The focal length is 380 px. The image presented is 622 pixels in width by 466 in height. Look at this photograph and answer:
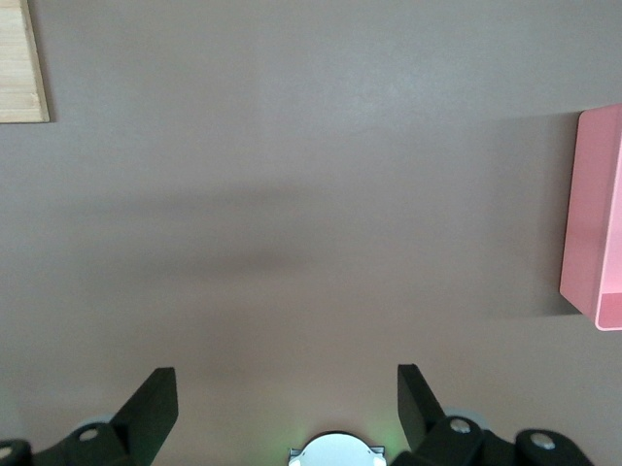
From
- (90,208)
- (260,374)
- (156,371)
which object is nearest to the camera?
(156,371)

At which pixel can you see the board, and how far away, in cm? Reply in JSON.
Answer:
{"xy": [20, 57], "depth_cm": 54.3}

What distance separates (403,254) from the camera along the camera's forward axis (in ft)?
2.05

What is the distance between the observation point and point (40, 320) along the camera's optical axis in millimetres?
666

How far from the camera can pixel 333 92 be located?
0.56 m

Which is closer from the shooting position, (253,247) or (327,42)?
(327,42)

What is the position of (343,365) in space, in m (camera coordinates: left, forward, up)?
(-0.055, 0.679, -0.237)

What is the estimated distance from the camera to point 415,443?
12.1cm

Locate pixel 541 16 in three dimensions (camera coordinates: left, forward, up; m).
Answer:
(-0.325, 0.530, 0.310)

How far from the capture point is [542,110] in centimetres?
56.2

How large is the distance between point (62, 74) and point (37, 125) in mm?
91

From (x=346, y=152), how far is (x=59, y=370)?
0.65 metres

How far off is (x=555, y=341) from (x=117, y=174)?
797mm

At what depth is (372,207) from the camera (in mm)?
605

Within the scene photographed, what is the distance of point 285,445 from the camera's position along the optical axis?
726 mm

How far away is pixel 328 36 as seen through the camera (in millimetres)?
543

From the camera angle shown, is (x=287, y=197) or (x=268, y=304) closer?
(x=287, y=197)

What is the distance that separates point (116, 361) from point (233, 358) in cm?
21.8
